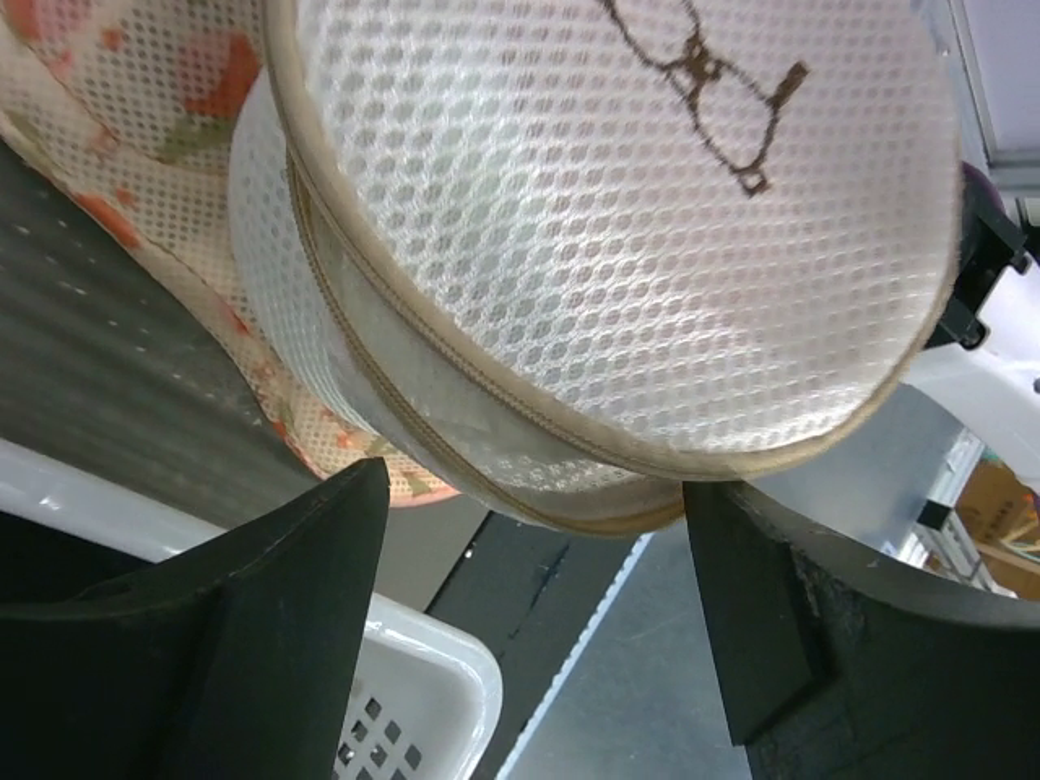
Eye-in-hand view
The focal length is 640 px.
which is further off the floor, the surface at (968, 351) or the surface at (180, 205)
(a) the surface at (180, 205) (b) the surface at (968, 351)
b
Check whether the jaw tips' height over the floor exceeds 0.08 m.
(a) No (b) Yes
b
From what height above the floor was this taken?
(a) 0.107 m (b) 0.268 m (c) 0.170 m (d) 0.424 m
b
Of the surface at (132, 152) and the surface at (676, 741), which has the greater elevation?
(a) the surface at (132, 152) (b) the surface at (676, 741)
a
